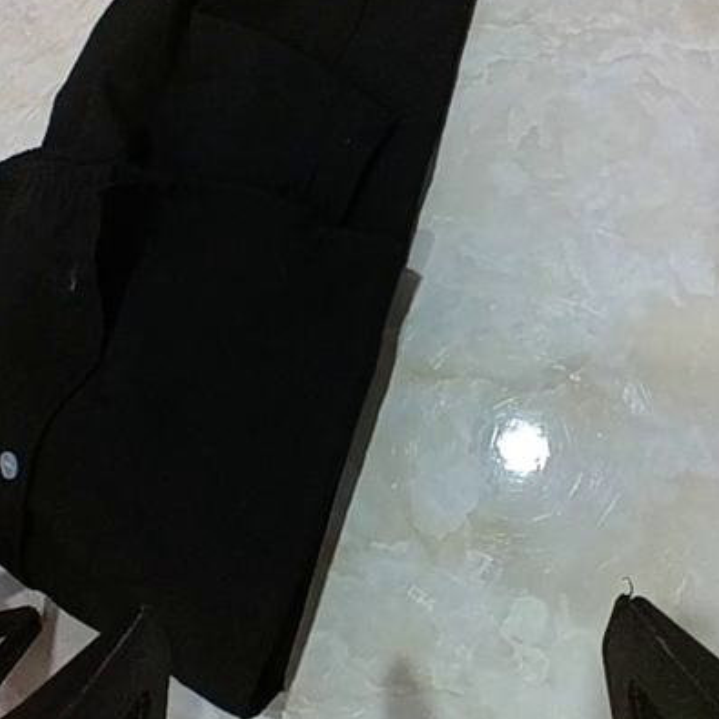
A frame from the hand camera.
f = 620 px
* **the black garment @ (148, 343) fingertip range:** 17.0 cm.
* **the small pale button @ (10, 466) side-to-side offset from the fingertips:** 15.3 cm to the left.
* **forward gripper travel left to the small pale button @ (10, 466):** 11.4 cm.
